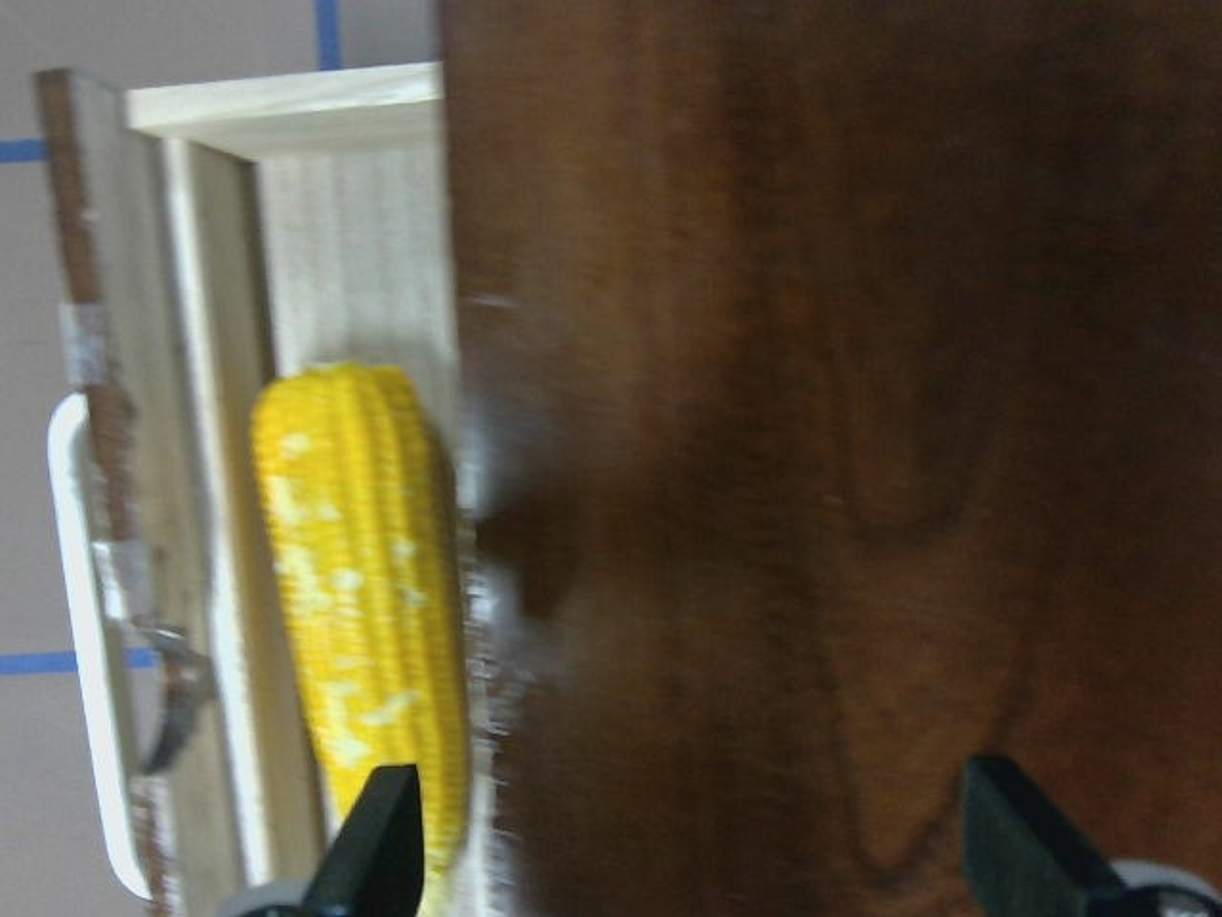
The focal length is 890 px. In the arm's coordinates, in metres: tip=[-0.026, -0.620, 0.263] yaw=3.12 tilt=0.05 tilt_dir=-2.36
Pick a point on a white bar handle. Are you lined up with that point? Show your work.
White bar handle: pixel (96, 635)
Where the gripper would land: (661, 681)
Gap right in the image: about -0.169 m
Gap up in the image: about -0.002 m
Image right, in the arm's axes = (cos(yaw), sin(yaw)) = (cos(3.12), sin(3.12)) = (-1.000, 0.022)
Image up, in the arm's axes = (-sin(yaw), cos(yaw)) = (-0.022, -1.000)
Move = gap right * image right + gap up * image up = -0.169 * (-1.000, 0.022) + (-0.002) * (-0.022, -1.000) = (0.169, -0.002) m
Target = tip + move = (-0.026, -0.620) + (0.169, -0.002) = (0.143, -0.622) m
Length of the move = sqrt(0.169^2 + (-0.002)^2) = 0.169 m
Lined up (within 0.02 m)? 0.169 >= 0.02, so no
